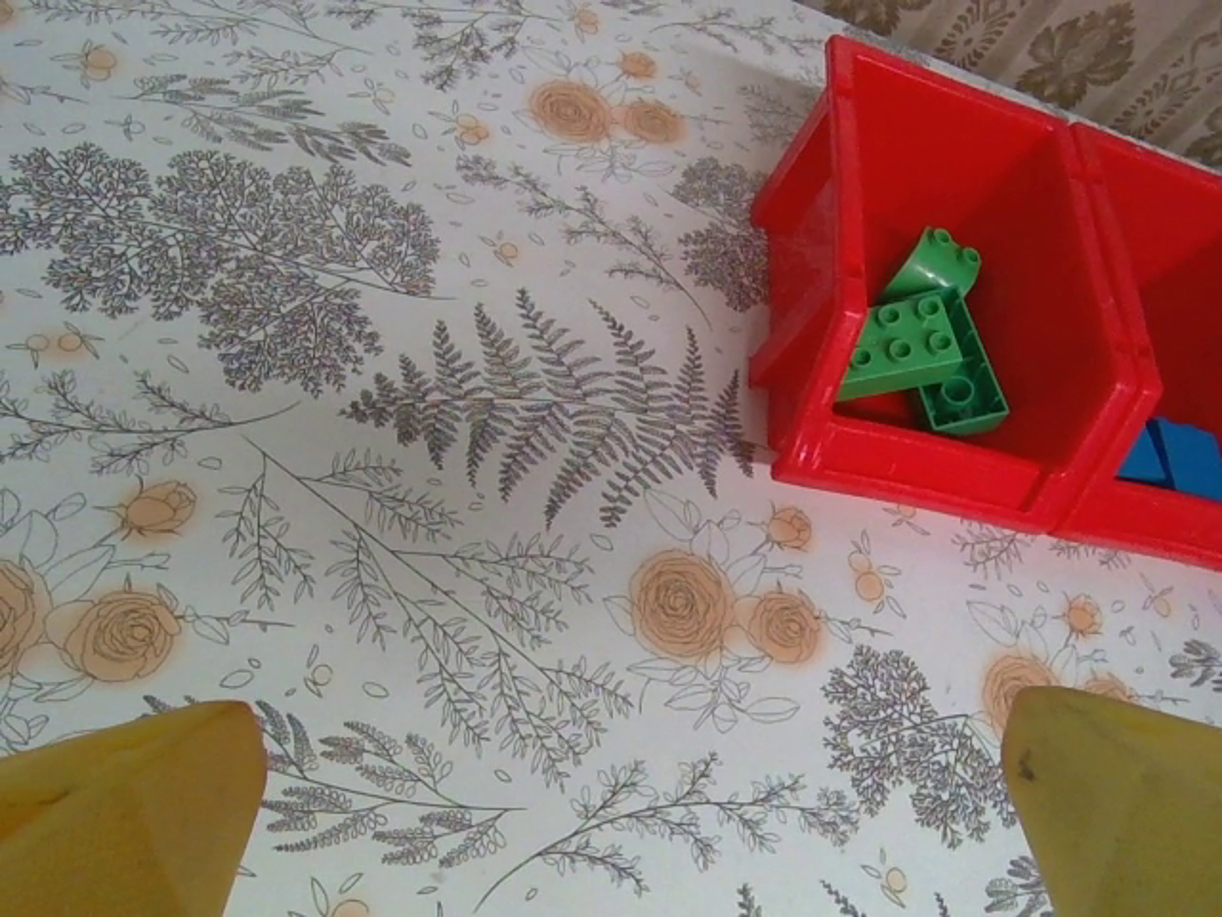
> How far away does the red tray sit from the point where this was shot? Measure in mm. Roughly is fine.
306 mm.
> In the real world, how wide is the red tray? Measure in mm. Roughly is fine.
147 mm.
